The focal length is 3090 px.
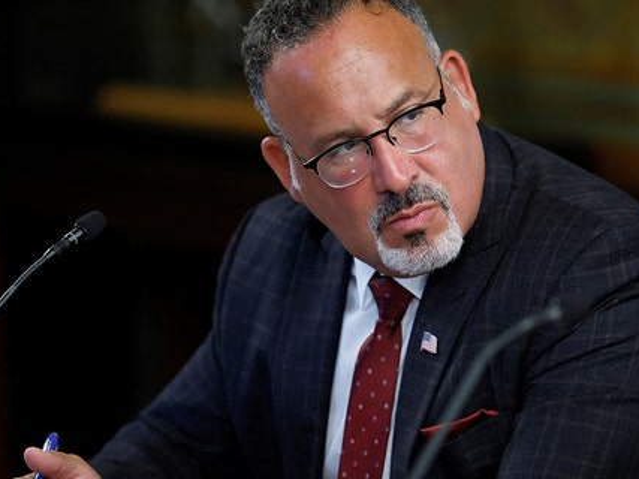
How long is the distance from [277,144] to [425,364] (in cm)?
41

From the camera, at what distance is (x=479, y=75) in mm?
10282

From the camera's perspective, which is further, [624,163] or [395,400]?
[624,163]

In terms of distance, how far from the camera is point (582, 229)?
460cm

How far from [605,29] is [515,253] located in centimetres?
496

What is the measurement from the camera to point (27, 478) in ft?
15.3

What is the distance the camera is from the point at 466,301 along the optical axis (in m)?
4.71

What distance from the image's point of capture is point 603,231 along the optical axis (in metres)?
4.56

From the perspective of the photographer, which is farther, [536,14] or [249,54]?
[536,14]

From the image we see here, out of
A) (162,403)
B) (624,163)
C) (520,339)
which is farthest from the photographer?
(624,163)

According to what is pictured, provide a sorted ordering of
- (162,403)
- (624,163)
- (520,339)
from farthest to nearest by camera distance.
(624,163)
(162,403)
(520,339)

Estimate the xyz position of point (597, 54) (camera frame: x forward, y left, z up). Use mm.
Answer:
(9660, -870, 578)

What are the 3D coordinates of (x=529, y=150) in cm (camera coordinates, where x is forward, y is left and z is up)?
(506, -34, 15)

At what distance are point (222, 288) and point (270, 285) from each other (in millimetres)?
169

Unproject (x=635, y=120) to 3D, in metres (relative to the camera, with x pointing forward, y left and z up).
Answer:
(9.52, -0.97, 0.37)

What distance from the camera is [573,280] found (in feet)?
14.8

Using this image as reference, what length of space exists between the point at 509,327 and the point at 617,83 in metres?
5.06

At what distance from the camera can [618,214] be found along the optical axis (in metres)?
4.63

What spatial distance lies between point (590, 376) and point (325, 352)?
74 cm

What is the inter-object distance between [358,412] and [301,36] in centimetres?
72

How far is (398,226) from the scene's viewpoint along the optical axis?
14.7ft

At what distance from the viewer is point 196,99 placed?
37.2 ft

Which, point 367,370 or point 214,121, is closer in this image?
point 367,370
